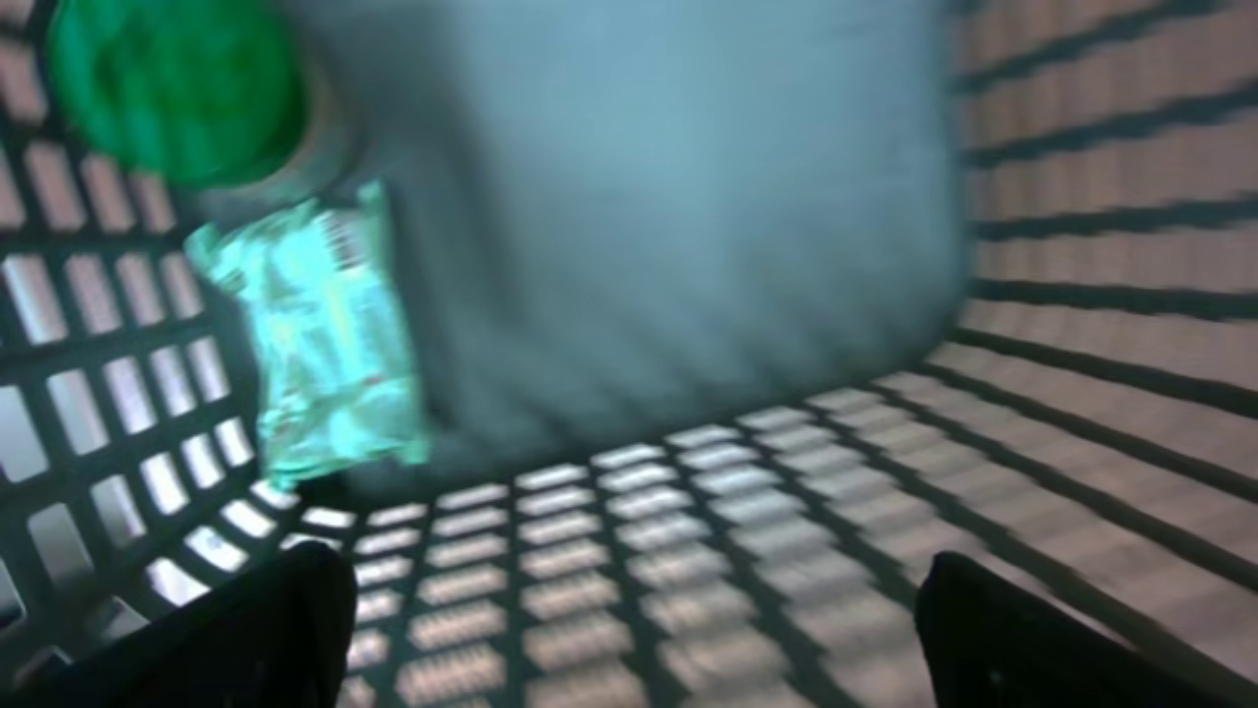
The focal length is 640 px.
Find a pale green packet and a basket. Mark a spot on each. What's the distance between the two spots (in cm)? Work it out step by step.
Pale green packet: at (323, 345), depth ~ 26.8 cm
Basket: at (1101, 235), depth ~ 24.6 cm
Difference in the image plane ~ 31.6 cm
Depth difference = 26.8 - 24.6 = 2.2 cm
Straight-line distance = sqrt(difference in the image plane**2 + depth difference**2) = sqrt(31.6**2 + 2.2**2) = 31.7 cm
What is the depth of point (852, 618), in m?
0.187
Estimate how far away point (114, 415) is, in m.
0.211
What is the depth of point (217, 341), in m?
0.265
